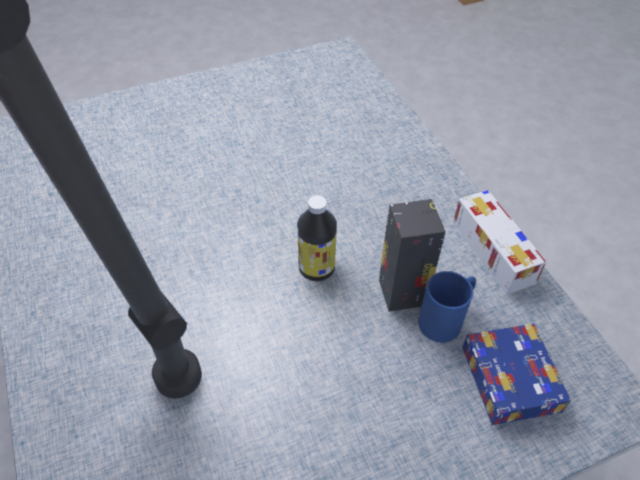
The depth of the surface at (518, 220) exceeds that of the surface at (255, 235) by 3.2ft.
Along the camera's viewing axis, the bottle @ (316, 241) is 3.4ft out.
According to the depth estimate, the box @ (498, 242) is 3.6ft from the camera.
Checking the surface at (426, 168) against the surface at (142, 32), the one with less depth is the surface at (426, 168).
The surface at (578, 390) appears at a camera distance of 3.2ft.
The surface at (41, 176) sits 4.2ft from the camera.
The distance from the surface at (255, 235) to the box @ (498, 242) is 1.5ft.
